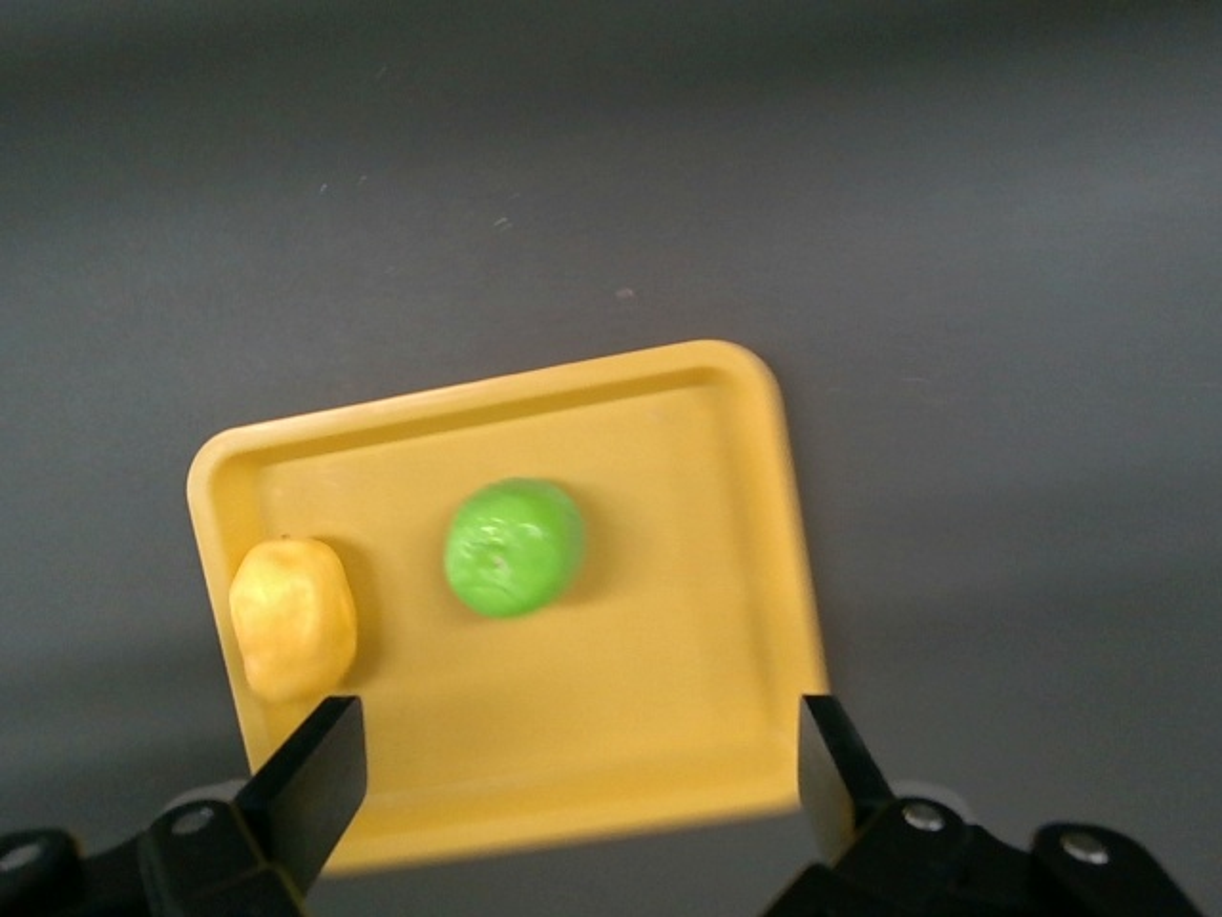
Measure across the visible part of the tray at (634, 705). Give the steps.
Real size ≈ 26.3 cm
Opposite edges: (472, 384), (553, 843)
Apparent size = √((553 − 472)² + (843 − 384)²) = 466 px
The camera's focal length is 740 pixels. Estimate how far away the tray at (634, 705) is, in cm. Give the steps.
Depth = focal length × real size ÷ apparent size = 740 × 26.3 ÷ 466 = 41.8 cm
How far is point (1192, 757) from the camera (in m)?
0.439
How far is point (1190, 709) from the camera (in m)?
0.436
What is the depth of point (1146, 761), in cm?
44.0
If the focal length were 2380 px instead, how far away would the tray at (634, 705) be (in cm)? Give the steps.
Depth = focal length × real size ÷ apparent size = 2380 × 26.3 ÷ 466 = 134.3 cm
